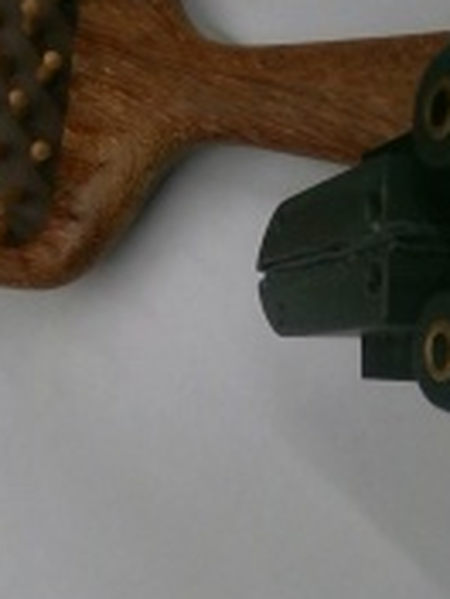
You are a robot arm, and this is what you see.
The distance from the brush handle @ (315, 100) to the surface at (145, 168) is 1.4 inches.
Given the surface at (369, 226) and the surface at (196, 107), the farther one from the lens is the surface at (196, 107).
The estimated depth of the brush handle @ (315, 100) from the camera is 4.6 inches.
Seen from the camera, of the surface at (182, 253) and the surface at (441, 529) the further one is the surface at (182, 253).
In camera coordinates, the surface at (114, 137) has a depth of 5.4 inches.
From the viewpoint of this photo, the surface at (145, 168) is 5.4 inches away.
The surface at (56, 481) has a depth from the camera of 6.3 inches.
